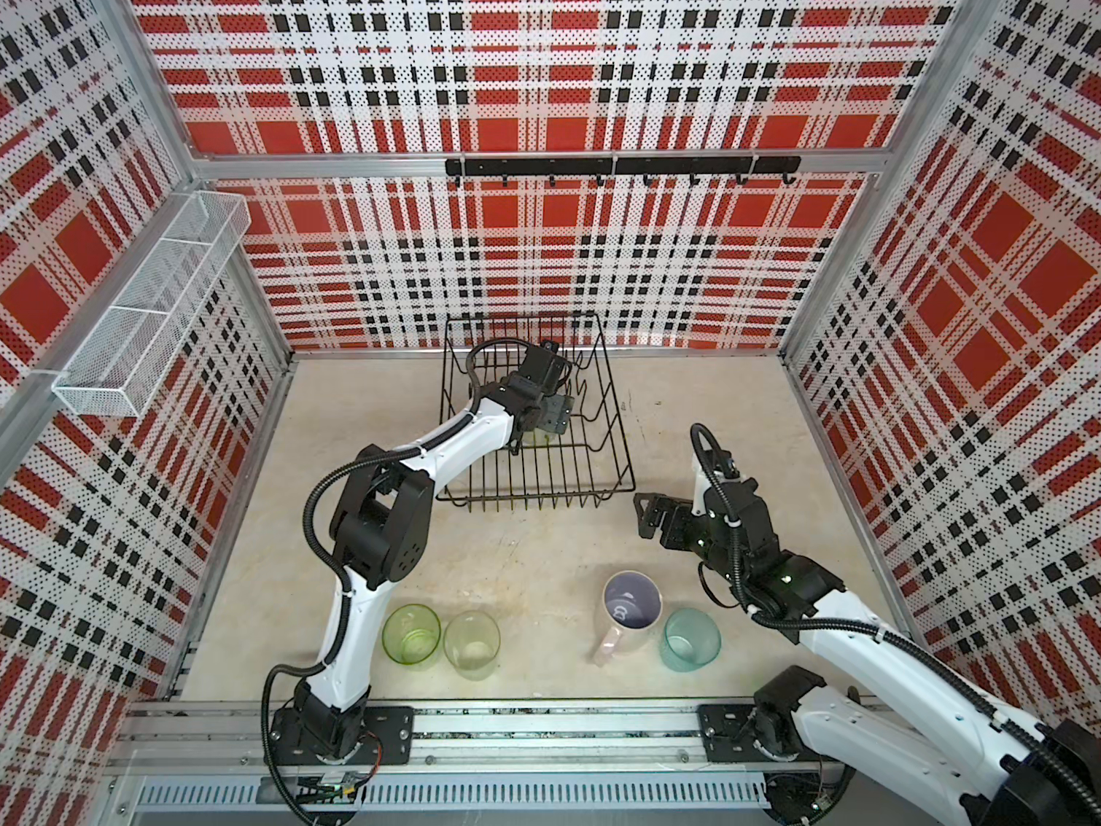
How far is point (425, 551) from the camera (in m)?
0.609
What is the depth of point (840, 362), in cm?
109.8
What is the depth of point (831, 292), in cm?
109.7
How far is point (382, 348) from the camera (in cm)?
128.8
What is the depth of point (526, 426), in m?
0.744
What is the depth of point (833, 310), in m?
1.117
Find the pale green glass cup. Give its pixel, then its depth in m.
(472, 630), 0.739 m
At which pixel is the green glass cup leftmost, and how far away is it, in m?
(412, 630), 0.832 m
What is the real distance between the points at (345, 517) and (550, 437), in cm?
53.3
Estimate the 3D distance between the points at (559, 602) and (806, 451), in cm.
58.0
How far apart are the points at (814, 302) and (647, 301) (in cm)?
34.2
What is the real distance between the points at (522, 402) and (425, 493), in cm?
23.0
